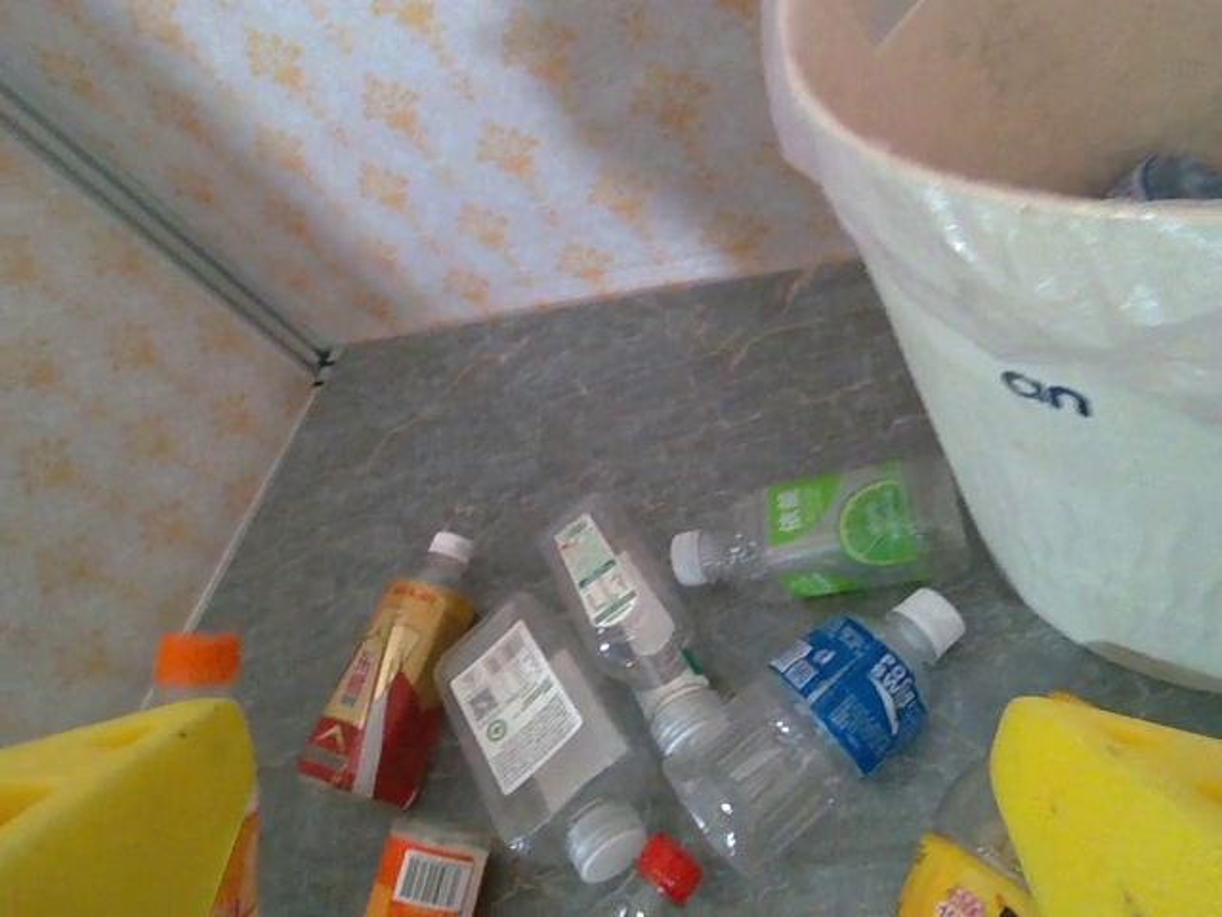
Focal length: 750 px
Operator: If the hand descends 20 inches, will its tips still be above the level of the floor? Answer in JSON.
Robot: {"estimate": false}
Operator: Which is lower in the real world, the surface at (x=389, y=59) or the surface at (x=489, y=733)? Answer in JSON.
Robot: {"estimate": "surface at (x=489, y=733)"}
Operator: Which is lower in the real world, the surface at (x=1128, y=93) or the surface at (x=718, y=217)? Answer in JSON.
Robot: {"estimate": "surface at (x=718, y=217)"}
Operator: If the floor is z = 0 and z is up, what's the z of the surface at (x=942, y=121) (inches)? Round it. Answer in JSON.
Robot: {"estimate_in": 8}
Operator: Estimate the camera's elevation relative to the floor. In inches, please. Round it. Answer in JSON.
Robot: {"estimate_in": 16}
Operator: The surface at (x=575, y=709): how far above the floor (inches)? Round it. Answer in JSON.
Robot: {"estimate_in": 2}
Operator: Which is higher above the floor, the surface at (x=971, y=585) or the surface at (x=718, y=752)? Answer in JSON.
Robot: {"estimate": "surface at (x=718, y=752)"}
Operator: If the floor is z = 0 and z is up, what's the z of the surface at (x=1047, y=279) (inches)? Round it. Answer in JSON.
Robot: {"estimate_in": 11}
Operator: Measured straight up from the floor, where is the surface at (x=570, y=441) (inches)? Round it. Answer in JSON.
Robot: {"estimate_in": 0}
